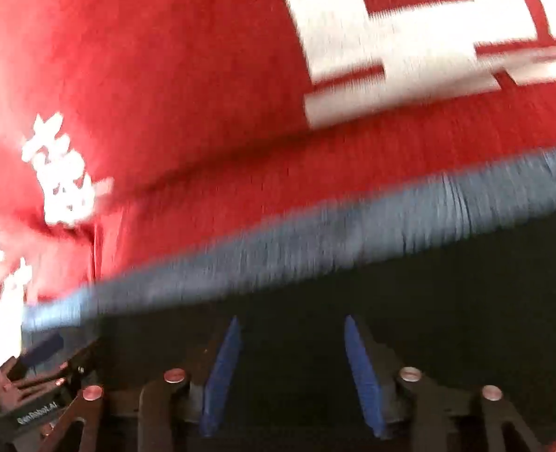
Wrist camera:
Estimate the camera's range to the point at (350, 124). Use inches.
~7.6 inches.
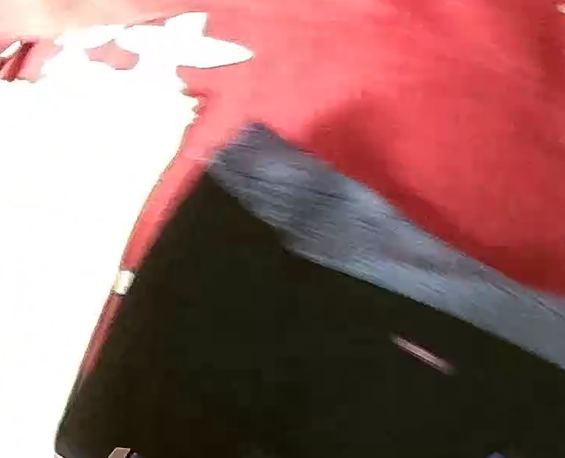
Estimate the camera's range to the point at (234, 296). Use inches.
~8.9 inches.
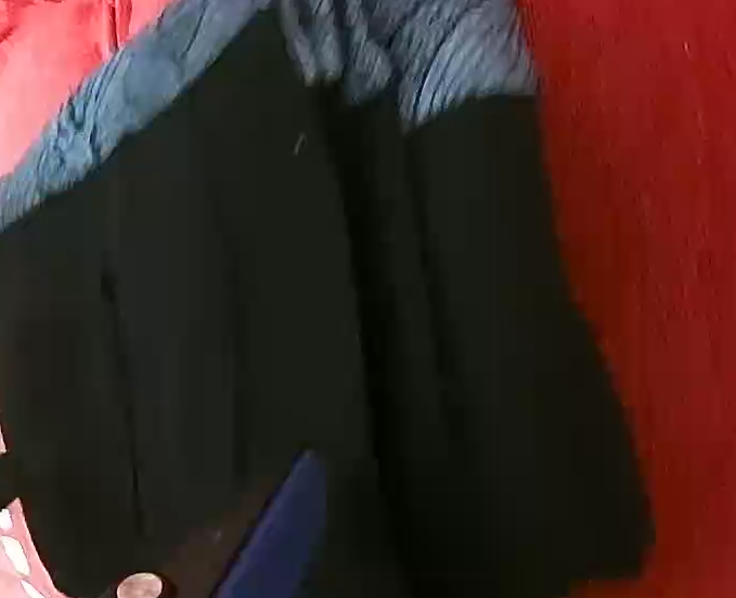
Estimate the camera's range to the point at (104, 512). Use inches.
~8.8 inches.
